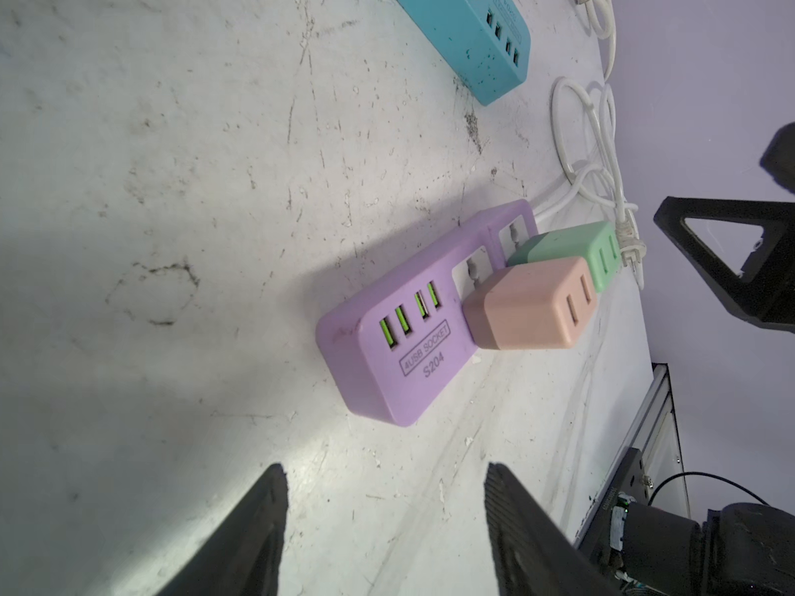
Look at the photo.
xyz of the purple power strip relative to the camera, in centimetres, axes x right, y down, z forward.
(-0.1, 3.3, 13.2)

If the gripper had to move its fingertip point to the green plug, what x, y, z displacement in centimetres along the camera axes (x right, y down, z forward) would that be?
(9.8, -7.5, 7.4)

